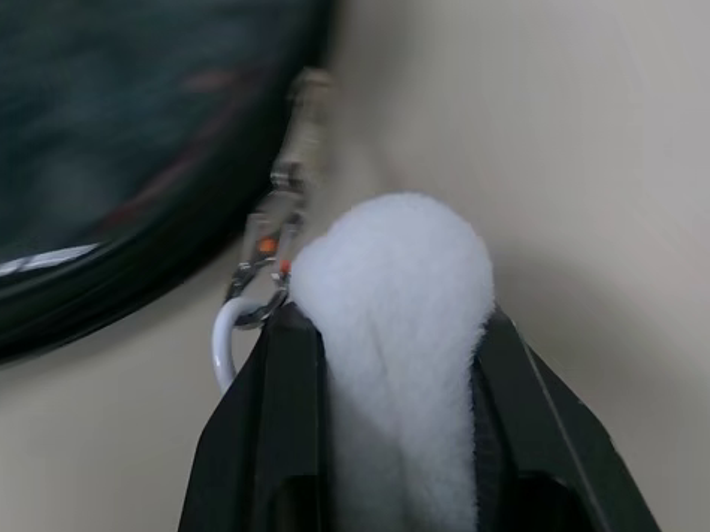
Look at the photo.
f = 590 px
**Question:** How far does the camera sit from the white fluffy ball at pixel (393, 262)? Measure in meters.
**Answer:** 0.073 meters

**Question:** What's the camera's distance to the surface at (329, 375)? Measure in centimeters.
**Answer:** 6.9 centimeters

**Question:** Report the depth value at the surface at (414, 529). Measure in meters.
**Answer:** 0.066 meters

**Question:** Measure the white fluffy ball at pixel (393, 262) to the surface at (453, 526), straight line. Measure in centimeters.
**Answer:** 3.1 centimeters

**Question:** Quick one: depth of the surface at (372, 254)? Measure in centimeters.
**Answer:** 7.4 centimeters

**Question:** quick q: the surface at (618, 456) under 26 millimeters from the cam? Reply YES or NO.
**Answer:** NO

